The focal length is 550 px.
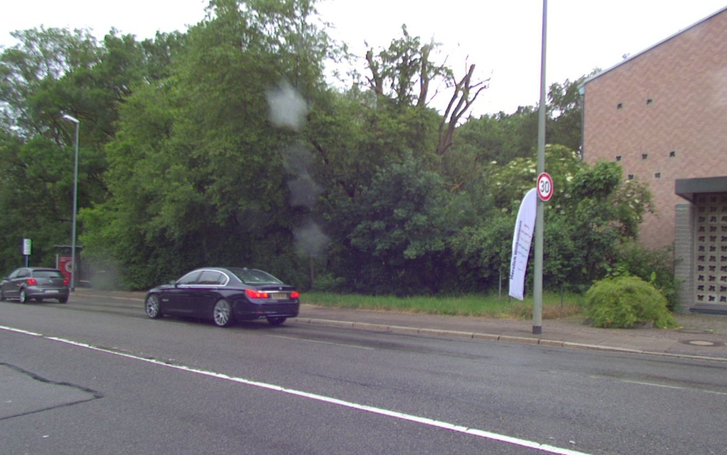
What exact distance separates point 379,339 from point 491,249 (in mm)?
7816

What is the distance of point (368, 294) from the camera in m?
22.9

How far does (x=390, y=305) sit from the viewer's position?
1773cm

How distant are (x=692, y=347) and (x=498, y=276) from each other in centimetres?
827

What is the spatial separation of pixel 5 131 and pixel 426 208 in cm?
4340

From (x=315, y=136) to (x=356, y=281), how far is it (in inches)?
308

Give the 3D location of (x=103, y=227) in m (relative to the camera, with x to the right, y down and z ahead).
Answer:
(-16.65, 0.00, 35.35)

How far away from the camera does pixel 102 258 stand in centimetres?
3351

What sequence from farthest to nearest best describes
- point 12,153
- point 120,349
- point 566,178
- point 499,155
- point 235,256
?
point 499,155, point 12,153, point 235,256, point 566,178, point 120,349

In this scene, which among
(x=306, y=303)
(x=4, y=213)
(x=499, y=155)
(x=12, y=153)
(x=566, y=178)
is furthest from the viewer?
(x=499, y=155)

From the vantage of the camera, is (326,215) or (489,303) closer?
(489,303)

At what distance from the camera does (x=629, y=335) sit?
38.1ft

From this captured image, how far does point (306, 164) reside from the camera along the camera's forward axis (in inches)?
880

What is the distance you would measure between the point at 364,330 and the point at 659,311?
272 inches

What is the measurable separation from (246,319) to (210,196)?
45.3ft

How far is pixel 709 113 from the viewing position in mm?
20659

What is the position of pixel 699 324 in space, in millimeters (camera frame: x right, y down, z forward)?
(8218, 2314, 13474)

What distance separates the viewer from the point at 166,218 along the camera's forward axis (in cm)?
2555

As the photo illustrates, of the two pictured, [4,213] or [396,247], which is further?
[4,213]

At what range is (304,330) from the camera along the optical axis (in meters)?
13.8

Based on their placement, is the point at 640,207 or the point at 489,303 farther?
the point at 640,207

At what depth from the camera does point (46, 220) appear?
5038 centimetres

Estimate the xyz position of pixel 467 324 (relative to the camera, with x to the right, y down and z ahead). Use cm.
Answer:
(271, 244, 1426)
